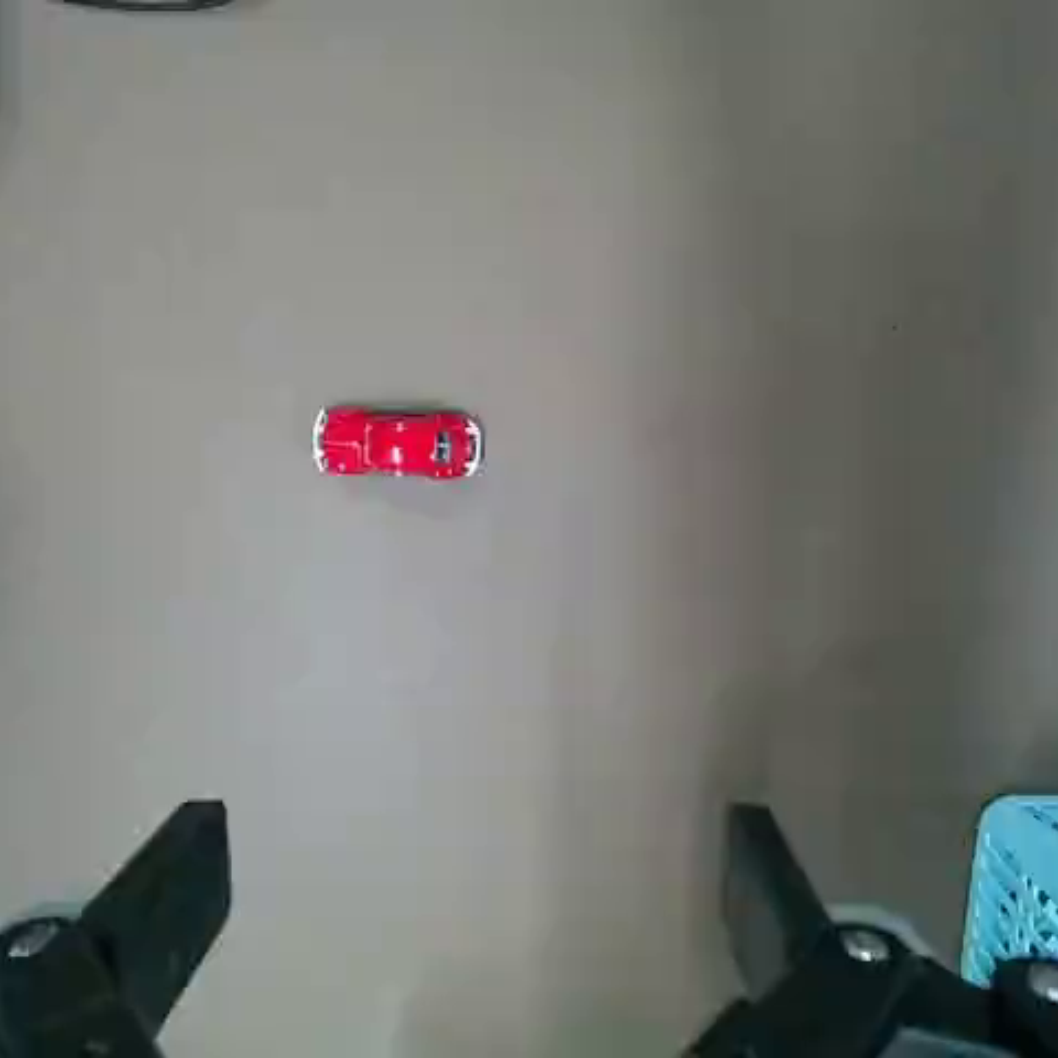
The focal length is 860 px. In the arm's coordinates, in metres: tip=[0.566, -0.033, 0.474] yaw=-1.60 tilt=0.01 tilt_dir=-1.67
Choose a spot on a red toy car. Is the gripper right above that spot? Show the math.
Red toy car: pixel (437, 446)
Going straight down, the gripper lands at: (517, 527)
Gap right in the image ≈ -0.054 m
Gap up in the image ≈ 0.060 m
Image right, in the arm's axes = (cos(yaw), sin(yaw)) = (cos(-1.60), sin(-1.60)) = (-0.029, -1.000)
Image up, in the arm's axes = (-sin(yaw), cos(yaw)) = (1.000, -0.029)
Move = gap right × image right + gap up × image up = -0.054 × (-0.029, -1.000) + 0.060 × (1.000, -0.029) = (0.062, 0.052) m
Target = tip + move = (0.566, -0.033) + (0.062, 0.052) = (0.628, 0.019) m
Length of the move = √(0.062² + 0.052²) = 0.081 m
Lined up (within 0.02 m)? 0.081 ≥ 0.02, so no
